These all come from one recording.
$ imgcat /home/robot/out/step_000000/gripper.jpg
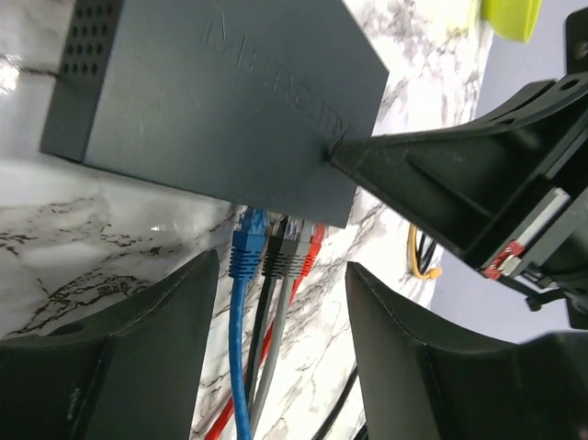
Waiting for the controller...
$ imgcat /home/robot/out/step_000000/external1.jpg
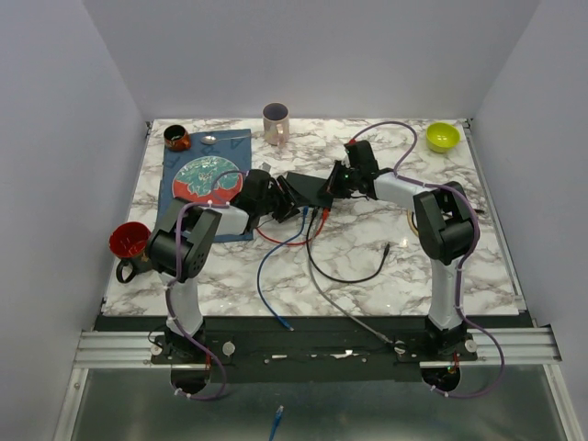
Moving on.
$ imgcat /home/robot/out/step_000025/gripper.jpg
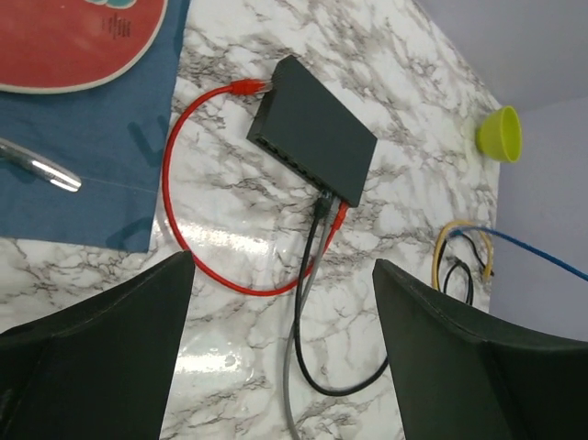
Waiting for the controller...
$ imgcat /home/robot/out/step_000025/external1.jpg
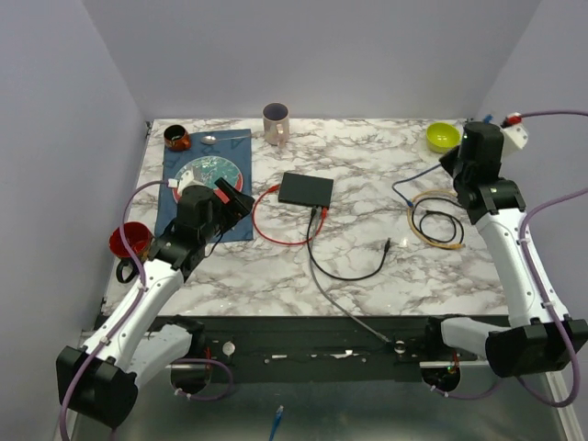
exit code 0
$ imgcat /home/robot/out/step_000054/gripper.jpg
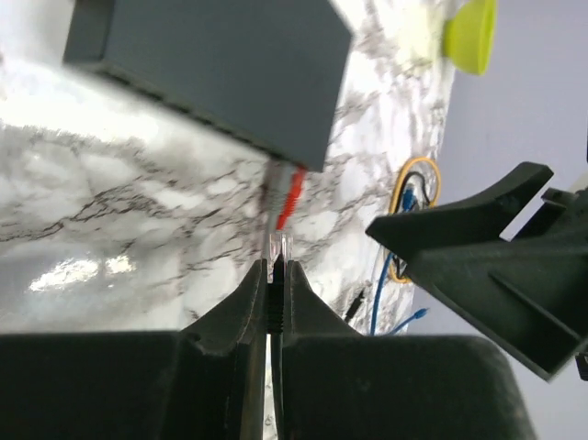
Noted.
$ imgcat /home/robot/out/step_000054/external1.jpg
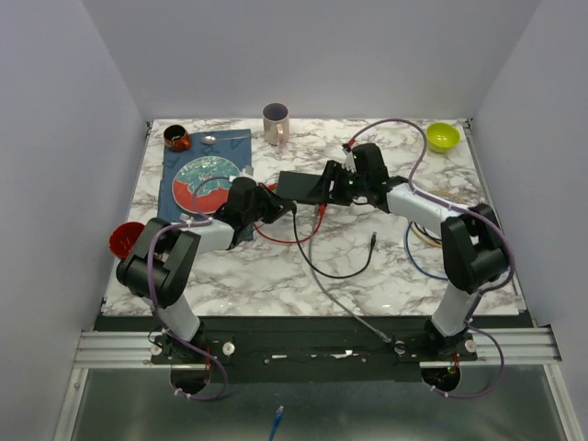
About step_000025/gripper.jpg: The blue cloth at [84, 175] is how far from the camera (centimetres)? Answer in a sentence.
The range from the camera to the blue cloth at [84, 175] is 25.9 cm.
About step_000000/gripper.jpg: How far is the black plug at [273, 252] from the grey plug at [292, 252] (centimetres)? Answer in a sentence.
The real-world distance between the black plug at [273, 252] and the grey plug at [292, 252] is approximately 1.3 cm.
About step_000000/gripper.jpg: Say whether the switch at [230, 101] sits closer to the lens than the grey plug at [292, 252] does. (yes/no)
Yes
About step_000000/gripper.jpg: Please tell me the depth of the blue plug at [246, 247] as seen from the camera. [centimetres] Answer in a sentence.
Measured from the camera, the blue plug at [246, 247] is 15.9 cm away.
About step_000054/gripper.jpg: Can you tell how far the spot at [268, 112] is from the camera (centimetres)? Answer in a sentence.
The camera's distance to the spot at [268, 112] comes out to 18.5 cm.
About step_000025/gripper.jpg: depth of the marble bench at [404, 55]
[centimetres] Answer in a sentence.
From where the picture was taken, the marble bench at [404, 55] is about 55.6 cm away.
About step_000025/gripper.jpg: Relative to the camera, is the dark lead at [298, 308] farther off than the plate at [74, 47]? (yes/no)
Yes
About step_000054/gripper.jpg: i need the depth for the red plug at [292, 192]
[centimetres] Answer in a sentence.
From where the picture was taken, the red plug at [292, 192] is about 23.7 cm away.
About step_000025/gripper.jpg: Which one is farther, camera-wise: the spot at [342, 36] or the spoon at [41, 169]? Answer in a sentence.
Of the spot at [342, 36] and the spoon at [41, 169], the camera is farther from the spot at [342, 36].
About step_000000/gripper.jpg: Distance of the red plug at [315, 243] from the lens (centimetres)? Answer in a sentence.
The red plug at [315, 243] sits 21.2 cm from the camera.
